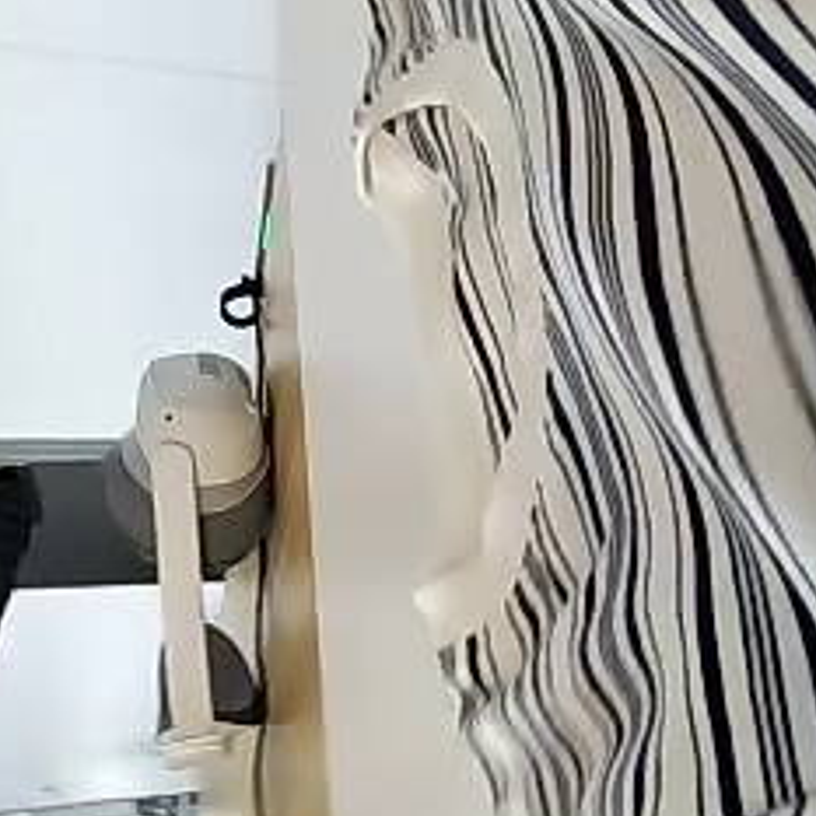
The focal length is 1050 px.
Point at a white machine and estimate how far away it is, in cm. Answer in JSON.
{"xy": [190, 474], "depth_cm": 68.3}
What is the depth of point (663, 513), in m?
0.166
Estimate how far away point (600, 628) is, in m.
0.184
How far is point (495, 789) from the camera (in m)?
0.231
